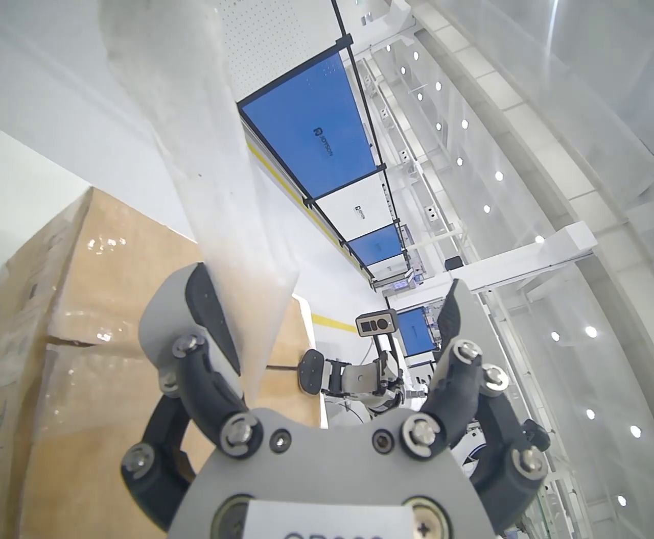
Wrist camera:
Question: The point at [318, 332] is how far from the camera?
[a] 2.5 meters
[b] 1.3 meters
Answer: [a]

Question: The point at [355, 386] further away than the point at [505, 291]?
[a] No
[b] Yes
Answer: [a]

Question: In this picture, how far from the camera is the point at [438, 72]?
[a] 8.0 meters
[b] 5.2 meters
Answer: [a]

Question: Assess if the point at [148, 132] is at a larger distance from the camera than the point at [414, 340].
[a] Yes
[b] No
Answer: [b]

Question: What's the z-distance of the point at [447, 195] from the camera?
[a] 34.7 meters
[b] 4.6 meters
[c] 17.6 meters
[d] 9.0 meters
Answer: [d]

